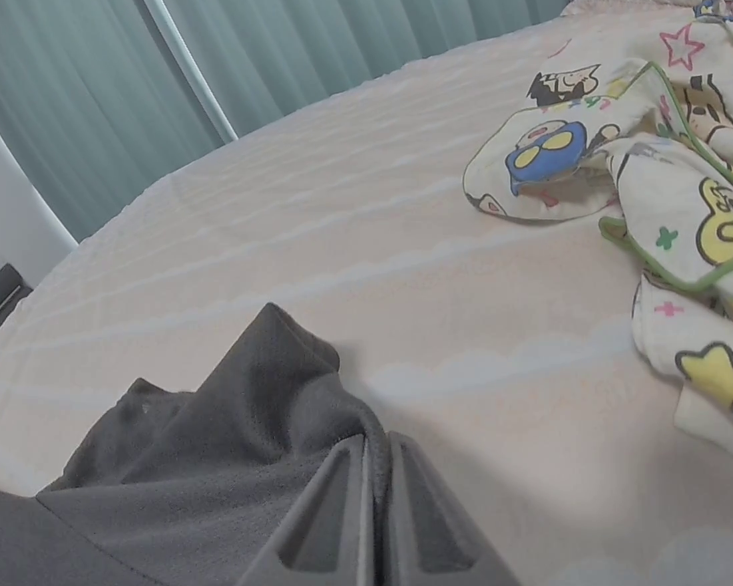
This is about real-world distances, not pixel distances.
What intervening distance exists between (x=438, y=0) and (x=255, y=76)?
75.7 cm

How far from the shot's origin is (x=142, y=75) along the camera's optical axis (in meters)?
1.19

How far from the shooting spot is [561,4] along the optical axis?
34.87 inches

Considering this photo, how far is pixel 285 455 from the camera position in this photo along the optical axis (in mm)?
122

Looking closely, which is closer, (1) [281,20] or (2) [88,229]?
(1) [281,20]

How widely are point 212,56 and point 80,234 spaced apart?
1.58 m

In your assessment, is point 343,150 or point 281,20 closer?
point 343,150

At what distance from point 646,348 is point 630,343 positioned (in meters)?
0.02

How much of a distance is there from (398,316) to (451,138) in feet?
0.72

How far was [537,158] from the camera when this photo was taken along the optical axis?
5.57 inches

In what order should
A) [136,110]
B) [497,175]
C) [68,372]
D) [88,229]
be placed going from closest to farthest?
[497,175] → [68,372] → [136,110] → [88,229]

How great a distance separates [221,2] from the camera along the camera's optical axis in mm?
982

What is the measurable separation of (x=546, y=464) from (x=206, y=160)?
1.11 metres

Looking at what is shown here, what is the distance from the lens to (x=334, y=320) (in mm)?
181

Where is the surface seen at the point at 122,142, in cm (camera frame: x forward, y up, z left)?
(141.3, 73.6, 123.5)

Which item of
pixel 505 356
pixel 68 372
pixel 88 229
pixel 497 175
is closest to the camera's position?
pixel 505 356

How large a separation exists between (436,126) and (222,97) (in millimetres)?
1300

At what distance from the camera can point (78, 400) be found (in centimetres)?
22.8

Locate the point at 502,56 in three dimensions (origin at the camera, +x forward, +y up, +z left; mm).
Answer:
(499, 411, -242)

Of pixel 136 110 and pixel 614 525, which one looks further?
pixel 136 110

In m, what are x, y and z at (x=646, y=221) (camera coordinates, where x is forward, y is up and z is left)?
(0.093, 0.022, -0.093)

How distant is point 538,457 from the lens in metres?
0.10

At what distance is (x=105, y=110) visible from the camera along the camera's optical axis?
1.30 meters
